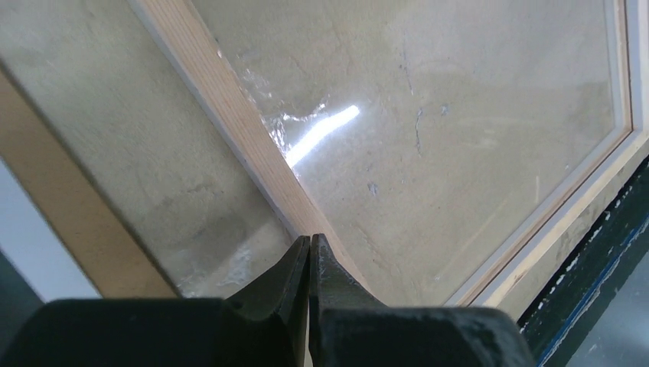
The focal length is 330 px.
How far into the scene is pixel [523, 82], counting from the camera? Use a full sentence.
The distance from the camera to pixel [523, 82] is 24.2 cm.
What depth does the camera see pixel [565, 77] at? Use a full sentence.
Seen from the camera, pixel [565, 77] lies at a depth of 26.5 cm.
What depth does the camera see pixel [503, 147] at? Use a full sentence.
The distance from the camera to pixel [503, 147] is 24.8 cm.
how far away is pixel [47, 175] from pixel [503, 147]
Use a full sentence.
Measured in 3D, the distance from pixel [503, 147] to pixel [47, 175] is 26.9 cm.
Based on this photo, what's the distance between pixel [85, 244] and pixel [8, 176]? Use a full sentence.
The real-world distance between pixel [85, 244] and pixel [8, 176] is approximately 3.5 cm.
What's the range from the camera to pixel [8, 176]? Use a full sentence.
Pixel [8, 176] lies at roughly 11.6 cm from the camera.
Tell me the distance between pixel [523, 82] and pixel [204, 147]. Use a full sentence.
As the crow flies, pixel [523, 82] to pixel [204, 147] is 22.9 cm.
